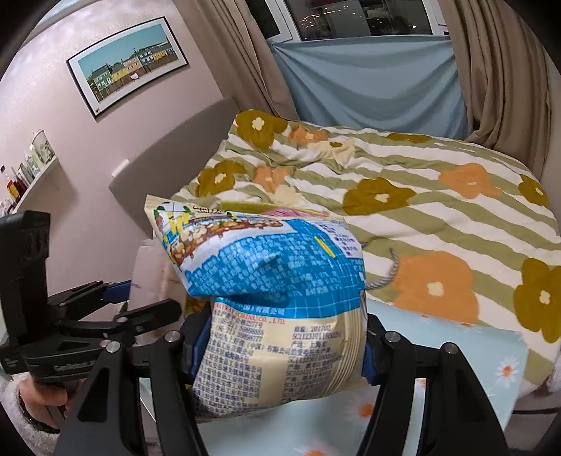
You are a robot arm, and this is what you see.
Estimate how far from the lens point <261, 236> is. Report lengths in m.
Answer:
0.08m.
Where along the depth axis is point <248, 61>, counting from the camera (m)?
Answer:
1.02m.
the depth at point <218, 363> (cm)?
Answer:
6cm.
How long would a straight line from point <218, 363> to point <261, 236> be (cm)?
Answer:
5cm.
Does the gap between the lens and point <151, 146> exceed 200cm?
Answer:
Nope.
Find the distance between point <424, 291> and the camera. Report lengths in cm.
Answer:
44cm.
